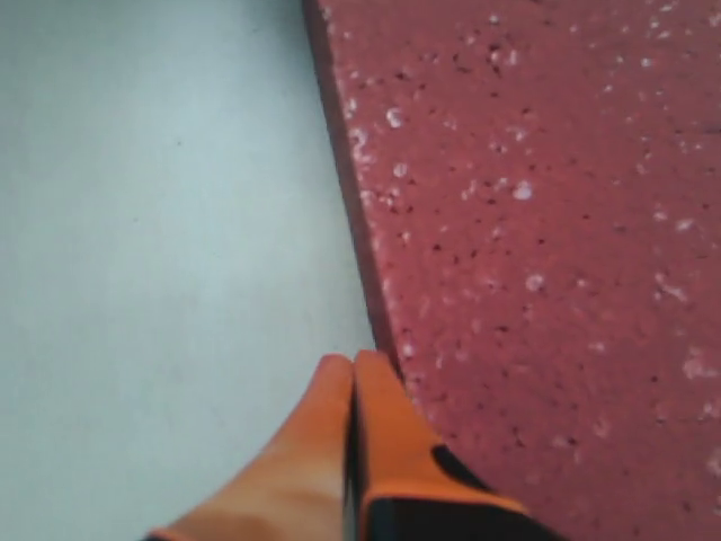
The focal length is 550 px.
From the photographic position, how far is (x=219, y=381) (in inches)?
5.88

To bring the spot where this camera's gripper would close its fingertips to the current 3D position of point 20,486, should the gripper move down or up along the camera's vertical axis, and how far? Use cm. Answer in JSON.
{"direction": "down", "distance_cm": 3.0}

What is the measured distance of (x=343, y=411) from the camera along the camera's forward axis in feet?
0.294

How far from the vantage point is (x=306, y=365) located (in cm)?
15.1

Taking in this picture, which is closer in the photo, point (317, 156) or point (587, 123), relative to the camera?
point (587, 123)

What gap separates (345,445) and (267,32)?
12.6 centimetres

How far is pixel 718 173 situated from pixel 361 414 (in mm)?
105

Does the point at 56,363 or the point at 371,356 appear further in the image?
the point at 56,363

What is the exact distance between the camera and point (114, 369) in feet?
0.490

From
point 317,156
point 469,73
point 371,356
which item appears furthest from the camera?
point 317,156

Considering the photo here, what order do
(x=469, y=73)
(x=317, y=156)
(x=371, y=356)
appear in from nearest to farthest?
(x=371, y=356) → (x=469, y=73) → (x=317, y=156)

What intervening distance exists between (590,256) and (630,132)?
33 mm

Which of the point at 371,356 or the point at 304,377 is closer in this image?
the point at 371,356

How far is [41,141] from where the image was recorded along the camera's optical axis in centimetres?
15.7

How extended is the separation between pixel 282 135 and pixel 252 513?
0.379 ft

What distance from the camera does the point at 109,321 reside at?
150mm

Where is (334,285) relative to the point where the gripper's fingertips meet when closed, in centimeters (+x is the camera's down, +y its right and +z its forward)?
(-2.1, -0.7, 3.4)

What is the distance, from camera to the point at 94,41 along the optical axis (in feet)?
0.531

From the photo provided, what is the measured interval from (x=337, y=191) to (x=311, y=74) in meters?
0.036

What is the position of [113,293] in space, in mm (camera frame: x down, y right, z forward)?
(13, -67, 151)

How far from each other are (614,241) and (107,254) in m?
0.130

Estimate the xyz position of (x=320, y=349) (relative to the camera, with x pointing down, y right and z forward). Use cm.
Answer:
(2.8, -1.1, 15.1)

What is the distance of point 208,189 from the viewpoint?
0.514 feet

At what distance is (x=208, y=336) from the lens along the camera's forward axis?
0.495 feet

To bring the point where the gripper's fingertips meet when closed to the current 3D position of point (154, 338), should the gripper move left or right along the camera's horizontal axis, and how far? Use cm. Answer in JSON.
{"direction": "left", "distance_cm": 5.5}

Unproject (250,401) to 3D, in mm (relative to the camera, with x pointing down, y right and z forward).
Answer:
(42, -29, 149)

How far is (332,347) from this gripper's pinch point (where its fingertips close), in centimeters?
3.2
